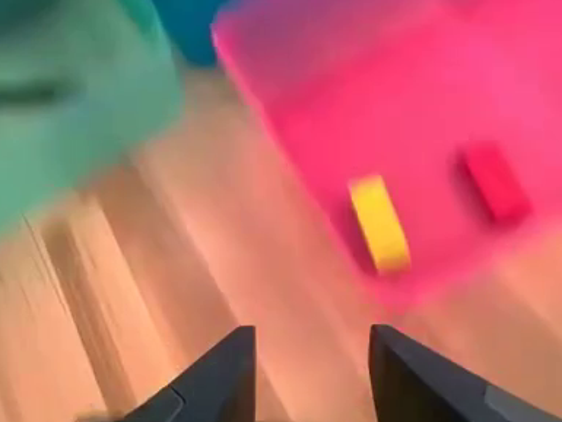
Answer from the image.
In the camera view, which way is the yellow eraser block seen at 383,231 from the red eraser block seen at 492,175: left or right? Left.
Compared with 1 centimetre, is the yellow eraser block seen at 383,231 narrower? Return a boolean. False
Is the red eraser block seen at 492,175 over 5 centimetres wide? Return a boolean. False
